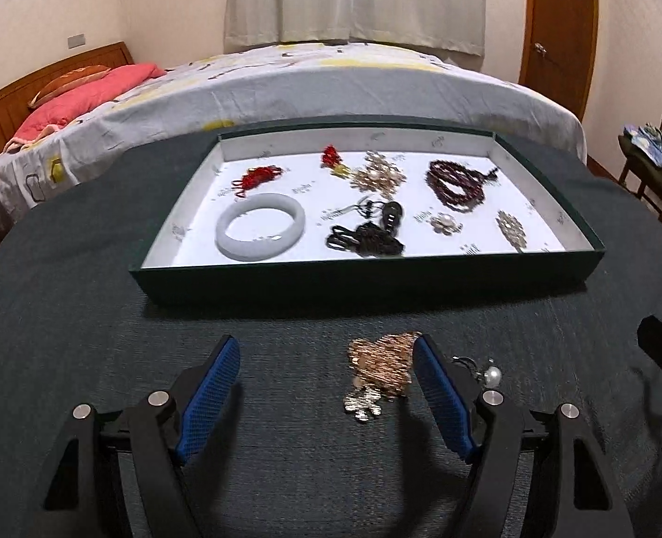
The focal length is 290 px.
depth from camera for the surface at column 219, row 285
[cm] 14.7 cm.
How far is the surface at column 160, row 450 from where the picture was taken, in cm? 5.0 cm.
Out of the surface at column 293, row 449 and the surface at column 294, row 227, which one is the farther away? The surface at column 294, row 227.
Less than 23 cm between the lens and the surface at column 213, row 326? Yes.
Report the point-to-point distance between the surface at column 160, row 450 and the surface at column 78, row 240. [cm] 29.1 cm.
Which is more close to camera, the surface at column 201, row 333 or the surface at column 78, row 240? The surface at column 201, row 333.
